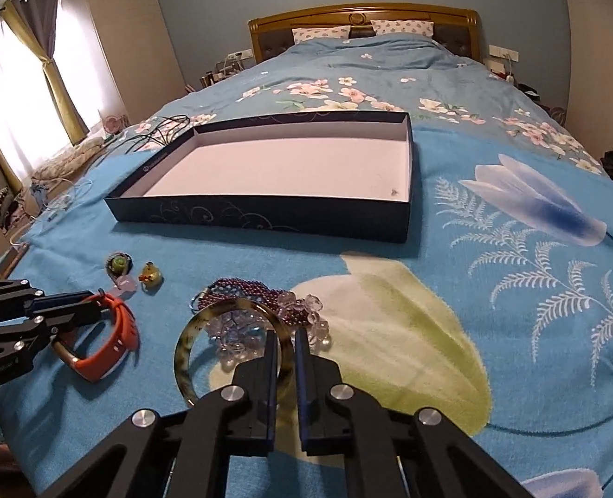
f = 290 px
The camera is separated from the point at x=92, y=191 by 0.366 metres.
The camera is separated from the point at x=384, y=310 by 0.145 metres.
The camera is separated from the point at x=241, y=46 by 2.055 metres.
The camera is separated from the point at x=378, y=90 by 0.781 metres.
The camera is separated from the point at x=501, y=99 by 0.736 metres.
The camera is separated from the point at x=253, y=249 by 0.198 metres.
